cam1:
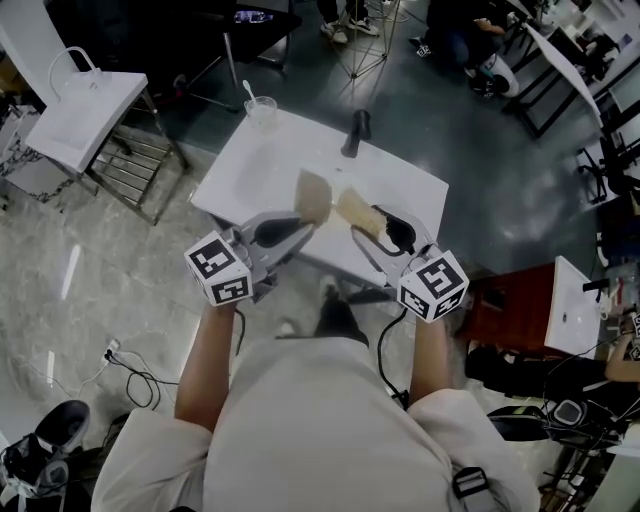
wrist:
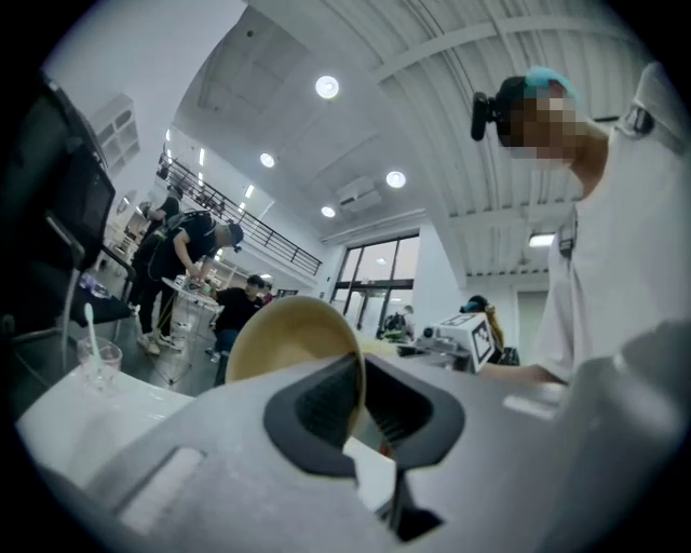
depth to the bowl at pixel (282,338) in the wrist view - 0.13 metres
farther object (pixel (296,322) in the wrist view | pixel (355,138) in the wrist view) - pixel (355,138) in the wrist view
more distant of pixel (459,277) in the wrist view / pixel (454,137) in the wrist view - pixel (459,277) in the wrist view
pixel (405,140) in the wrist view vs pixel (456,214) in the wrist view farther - pixel (456,214) in the wrist view
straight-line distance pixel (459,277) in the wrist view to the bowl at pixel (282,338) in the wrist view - 3.69 metres
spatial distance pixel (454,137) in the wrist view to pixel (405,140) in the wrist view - 0.54 metres
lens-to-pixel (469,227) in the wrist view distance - 2.05 metres
